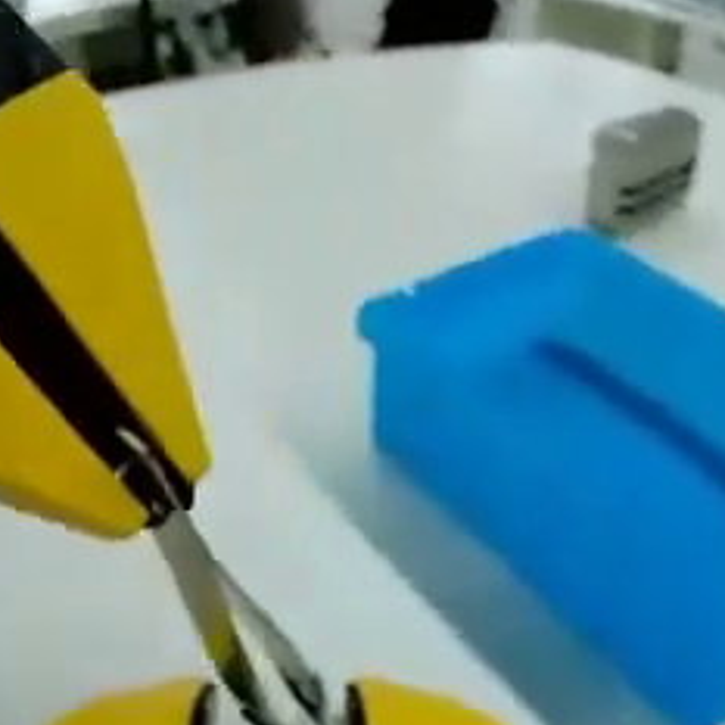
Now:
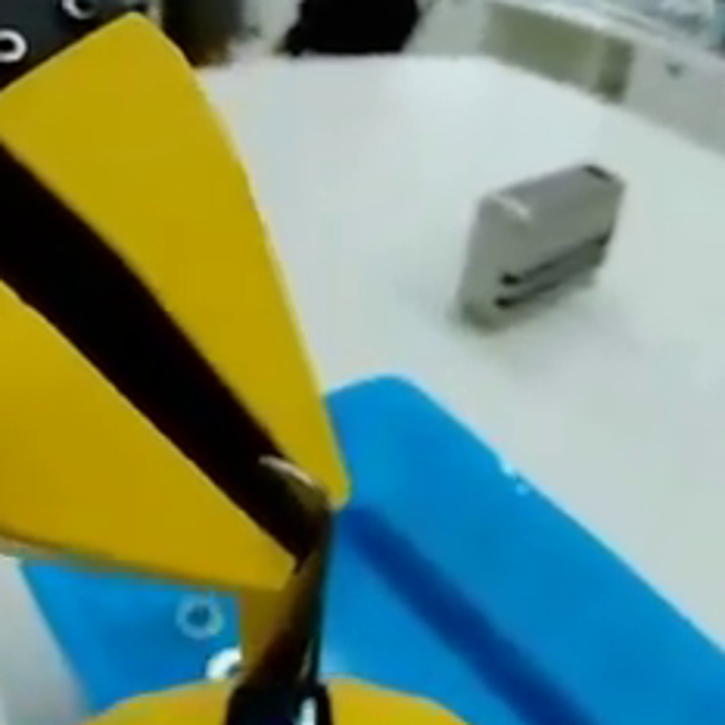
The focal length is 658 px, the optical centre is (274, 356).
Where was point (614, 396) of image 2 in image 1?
[718, 283]
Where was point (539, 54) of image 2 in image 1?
[595, 38]
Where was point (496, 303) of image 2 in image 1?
[617, 212]
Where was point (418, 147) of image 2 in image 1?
[516, 113]
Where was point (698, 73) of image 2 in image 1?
out of view
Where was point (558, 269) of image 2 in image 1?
[661, 185]
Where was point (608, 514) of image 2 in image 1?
out of view
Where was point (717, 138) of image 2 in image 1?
out of view
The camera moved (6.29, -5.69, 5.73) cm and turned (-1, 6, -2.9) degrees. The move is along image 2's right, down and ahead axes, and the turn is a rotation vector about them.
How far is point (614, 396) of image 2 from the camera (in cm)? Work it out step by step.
In image 1: (718, 283)
Lens distortion: too large to triangulate
Depth ≈ 29.5 cm
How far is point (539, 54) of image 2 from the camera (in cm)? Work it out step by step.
In image 1: (595, 38)
Lens distortion: too large to triangulate
Depth ≈ 259.0 cm
